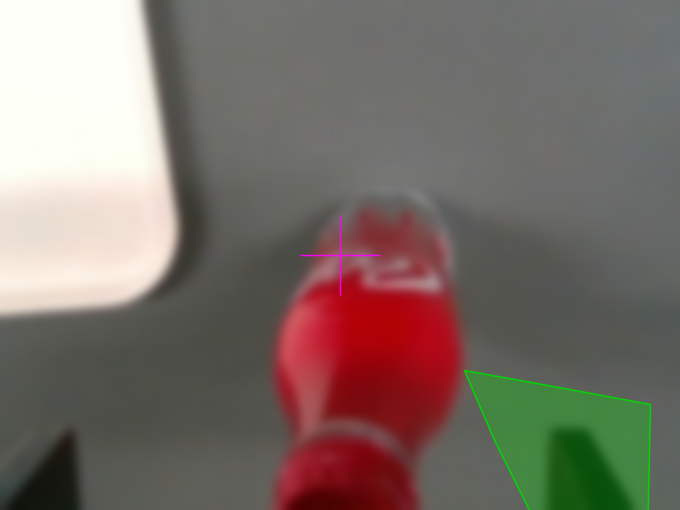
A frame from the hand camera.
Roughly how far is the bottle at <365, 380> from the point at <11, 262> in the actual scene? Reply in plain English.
Estimated: 20.5 cm.

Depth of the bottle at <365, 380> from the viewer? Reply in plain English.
Estimated at 17.9 cm.

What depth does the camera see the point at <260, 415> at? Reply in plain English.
Somewhere near 34.1 cm.

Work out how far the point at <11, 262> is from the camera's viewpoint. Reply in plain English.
32.8 cm, roughly.

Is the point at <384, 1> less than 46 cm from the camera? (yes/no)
yes

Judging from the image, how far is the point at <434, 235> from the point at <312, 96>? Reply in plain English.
I'd say 7.2 cm.

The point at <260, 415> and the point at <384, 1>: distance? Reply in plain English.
It's about 17.6 cm.

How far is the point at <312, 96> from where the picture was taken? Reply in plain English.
I'd say 30.0 cm.

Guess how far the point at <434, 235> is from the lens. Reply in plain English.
Somewhere near 27.8 cm.

